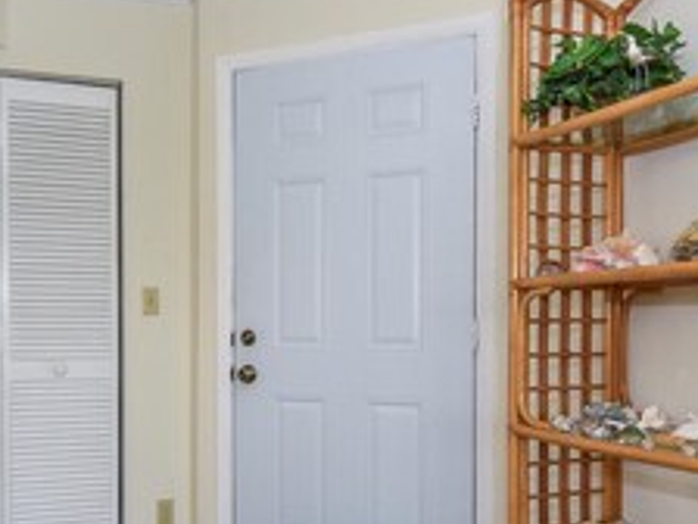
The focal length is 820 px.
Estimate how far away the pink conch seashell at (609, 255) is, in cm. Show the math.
Endpoints: (568, 267), (658, 254)
True size ~ 20.5 cm
Apparent size = sqrt((658 - 568)**2 + (267 - 254)**2) = 91 px
Distance = focal length * true size / apparent size = 820 * 20.5 / 91 = 184.7 cm
